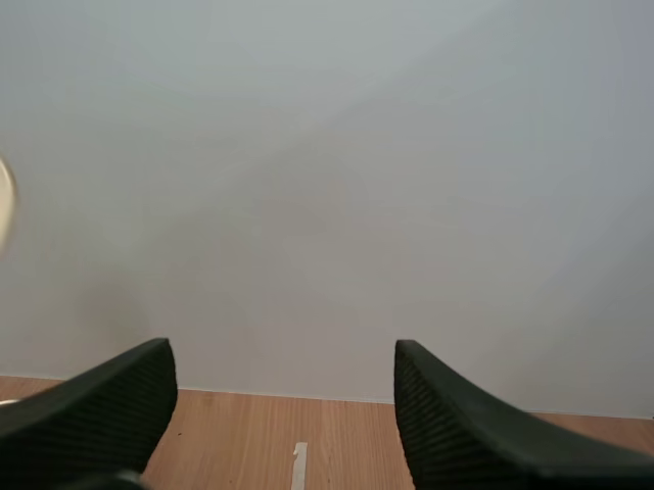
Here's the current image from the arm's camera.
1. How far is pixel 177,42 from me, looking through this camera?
28.6 centimeters
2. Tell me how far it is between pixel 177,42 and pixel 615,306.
47.2 centimeters
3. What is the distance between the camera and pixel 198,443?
41.0 centimeters
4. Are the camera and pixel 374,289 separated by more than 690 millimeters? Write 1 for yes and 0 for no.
0
